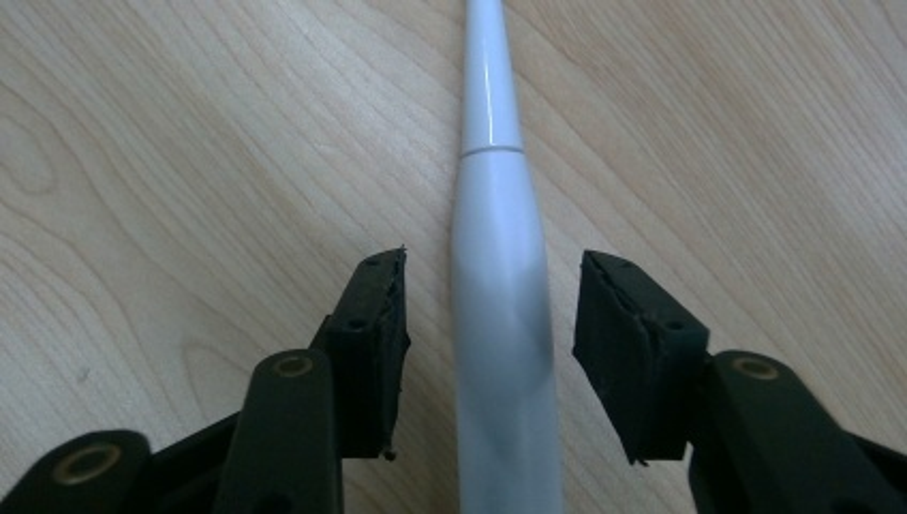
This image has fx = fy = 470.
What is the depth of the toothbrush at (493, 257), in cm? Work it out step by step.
Physical size ≈ 1.9 cm
Opposite edges: (452, 260), (544, 255)
Apparent size = √((544 − 452)² + (260 − 255)²) = 92 px
Distance = focal length × physical size ÷ apparent size = 470 × 1.9 ÷ 92 = 9.7 cm
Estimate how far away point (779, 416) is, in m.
0.06
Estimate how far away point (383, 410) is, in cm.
7.2
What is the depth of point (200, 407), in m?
0.12
